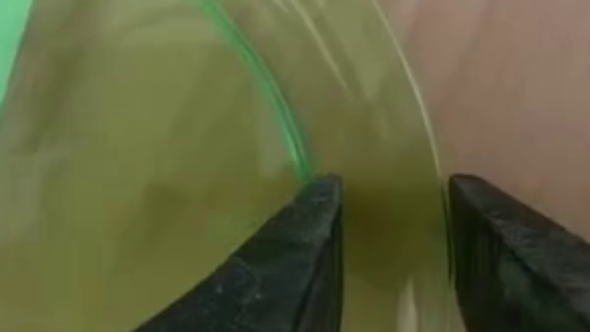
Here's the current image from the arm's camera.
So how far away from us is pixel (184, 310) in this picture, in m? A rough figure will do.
0.07 m
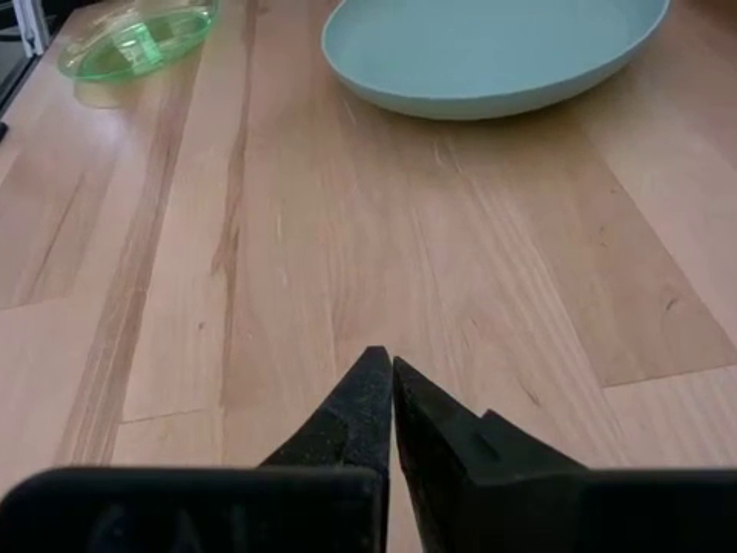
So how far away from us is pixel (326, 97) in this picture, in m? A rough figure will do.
0.33 m
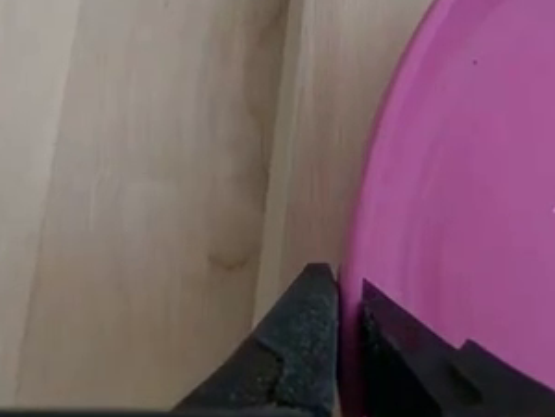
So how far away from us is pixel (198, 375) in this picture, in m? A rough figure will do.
0.17 m
